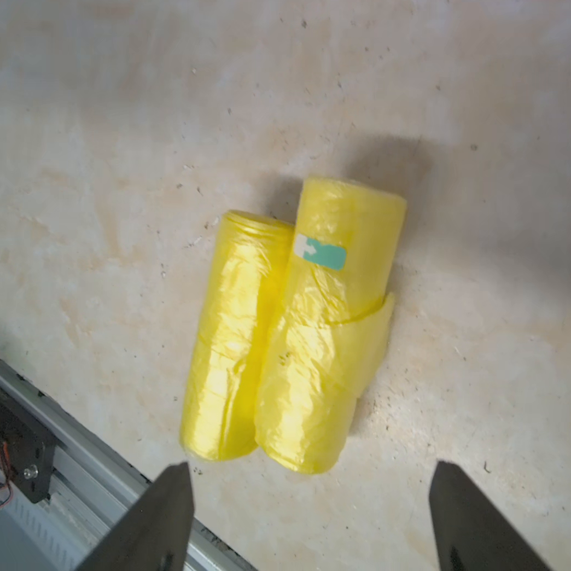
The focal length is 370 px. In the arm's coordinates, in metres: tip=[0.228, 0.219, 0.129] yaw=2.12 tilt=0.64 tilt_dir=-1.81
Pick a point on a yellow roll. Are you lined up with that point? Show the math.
Yellow roll: pixel (254, 239)
Spot straight below the gripper: (417, 359)
Gap right in the image: about -0.075 m
Gap up in the image: about 0.060 m
Image right, in the arm's axes = (cos(yaw), sin(yaw)) = (cos(2.12), sin(2.12)) = (-0.522, 0.853)
Image up, in the arm's axes = (-sin(yaw), cos(yaw)) = (-0.853, -0.522)
Move = gap right * image right + gap up * image up = -0.075 * (-0.522, 0.853) + 0.060 * (-0.853, -0.522) = (-0.012, -0.095) m
Goal = tip + move = (0.228, 0.219) + (-0.012, -0.095) = (0.216, 0.124) m
Distance to move = sqrt((-0.012)^2 + (-0.095)^2) = 0.096 m
Lined up (within 0.02 m)? 0.096 >= 0.02, so no
